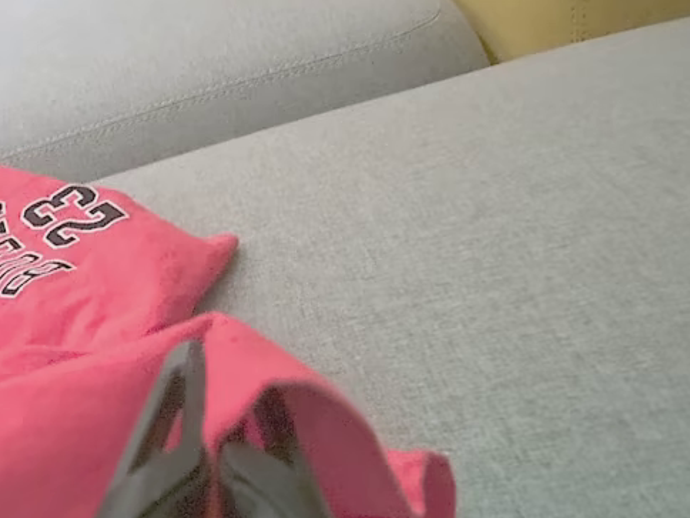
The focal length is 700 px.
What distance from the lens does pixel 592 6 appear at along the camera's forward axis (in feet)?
1.858

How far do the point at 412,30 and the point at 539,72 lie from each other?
24.6 cm

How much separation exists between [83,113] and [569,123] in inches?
16.03

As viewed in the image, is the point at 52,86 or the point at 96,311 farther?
the point at 52,86

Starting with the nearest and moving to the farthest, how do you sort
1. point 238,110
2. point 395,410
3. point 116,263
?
point 395,410 → point 116,263 → point 238,110

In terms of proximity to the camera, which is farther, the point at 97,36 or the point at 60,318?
the point at 97,36

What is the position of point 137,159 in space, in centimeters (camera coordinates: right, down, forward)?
(-17.4, -8.5, 58.0)

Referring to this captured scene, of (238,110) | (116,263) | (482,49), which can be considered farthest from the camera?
(482,49)

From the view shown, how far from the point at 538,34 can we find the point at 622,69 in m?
0.242

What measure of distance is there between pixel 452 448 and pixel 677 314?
0.269 ft

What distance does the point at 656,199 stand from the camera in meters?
0.276

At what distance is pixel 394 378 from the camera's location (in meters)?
0.217

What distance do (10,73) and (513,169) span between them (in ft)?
1.749

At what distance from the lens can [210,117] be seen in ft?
1.919

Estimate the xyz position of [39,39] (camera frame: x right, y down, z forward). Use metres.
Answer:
(-0.317, -0.232, 0.705)

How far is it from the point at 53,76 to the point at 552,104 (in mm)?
456

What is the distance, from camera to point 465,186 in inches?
11.93

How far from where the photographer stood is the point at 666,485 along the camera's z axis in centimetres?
18.2

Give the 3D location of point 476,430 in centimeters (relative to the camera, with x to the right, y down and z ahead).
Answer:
(3.5, 4.7, 19.9)

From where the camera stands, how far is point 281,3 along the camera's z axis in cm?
65.2

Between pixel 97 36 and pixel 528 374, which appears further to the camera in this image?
pixel 97 36

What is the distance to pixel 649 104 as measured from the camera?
0.338 metres

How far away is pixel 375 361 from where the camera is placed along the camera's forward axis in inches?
8.80
